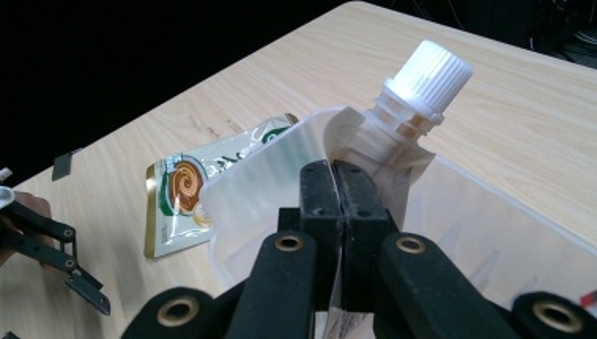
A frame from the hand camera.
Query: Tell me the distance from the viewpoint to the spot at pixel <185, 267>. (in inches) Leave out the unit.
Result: 11.7
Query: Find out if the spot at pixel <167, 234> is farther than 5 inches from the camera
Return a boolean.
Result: True
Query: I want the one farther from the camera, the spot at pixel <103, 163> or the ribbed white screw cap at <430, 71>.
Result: spot at pixel <103, 163>
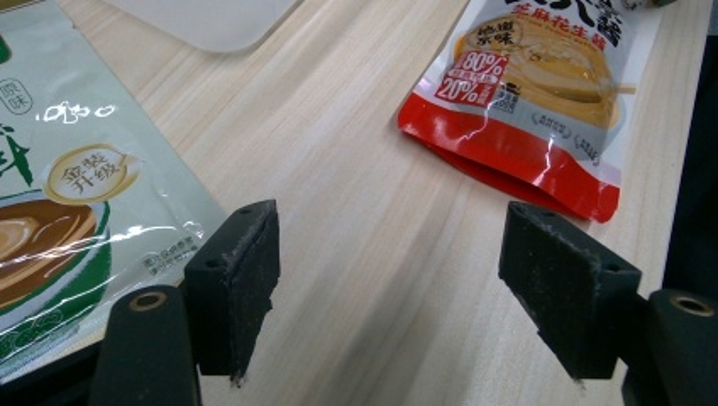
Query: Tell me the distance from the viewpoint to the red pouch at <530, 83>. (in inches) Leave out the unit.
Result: 5.9
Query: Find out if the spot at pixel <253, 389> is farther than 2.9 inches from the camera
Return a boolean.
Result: True
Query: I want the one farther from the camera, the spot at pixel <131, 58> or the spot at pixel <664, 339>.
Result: spot at pixel <131, 58>
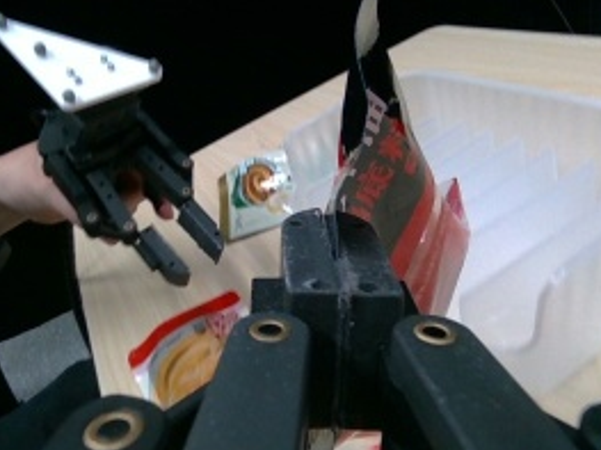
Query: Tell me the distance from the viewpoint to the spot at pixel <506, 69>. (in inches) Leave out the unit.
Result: 21.7
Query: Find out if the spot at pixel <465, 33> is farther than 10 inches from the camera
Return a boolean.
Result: True
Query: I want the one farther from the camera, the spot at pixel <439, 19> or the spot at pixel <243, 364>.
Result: spot at pixel <439, 19>
